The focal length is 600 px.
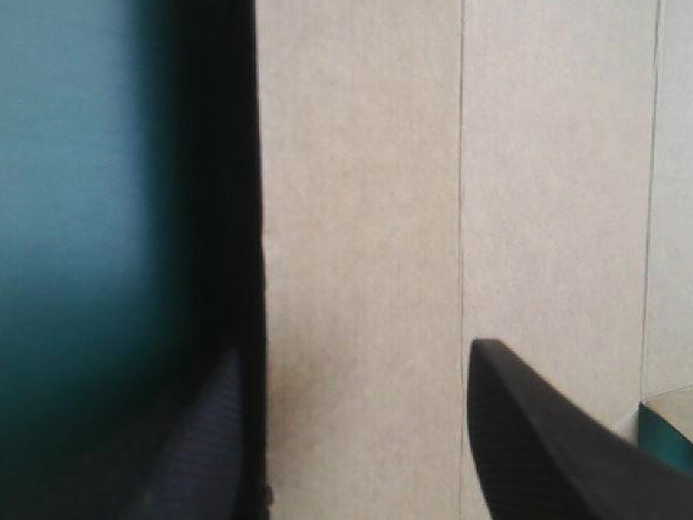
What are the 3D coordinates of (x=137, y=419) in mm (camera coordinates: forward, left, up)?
(90, 30, -23)

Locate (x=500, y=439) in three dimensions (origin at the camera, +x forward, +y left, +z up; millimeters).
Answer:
(100, -25, -29)

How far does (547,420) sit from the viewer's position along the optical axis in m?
0.086

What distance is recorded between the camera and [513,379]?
0.098 meters

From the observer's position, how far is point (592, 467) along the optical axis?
0.075 metres

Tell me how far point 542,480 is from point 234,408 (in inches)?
2.13

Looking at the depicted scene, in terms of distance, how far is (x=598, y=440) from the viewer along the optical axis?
0.268ft

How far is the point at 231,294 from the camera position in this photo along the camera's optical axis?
129mm

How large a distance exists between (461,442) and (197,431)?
0.124 meters

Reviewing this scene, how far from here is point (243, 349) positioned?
0.422 ft

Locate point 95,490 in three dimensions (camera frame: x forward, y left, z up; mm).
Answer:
(73, 29, -27)

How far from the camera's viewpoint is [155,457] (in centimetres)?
8.0

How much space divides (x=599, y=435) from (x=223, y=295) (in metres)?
0.078

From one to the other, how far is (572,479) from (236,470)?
0.063 metres

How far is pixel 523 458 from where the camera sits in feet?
0.294

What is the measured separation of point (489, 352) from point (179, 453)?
2.18 inches

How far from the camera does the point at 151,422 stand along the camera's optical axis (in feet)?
0.292
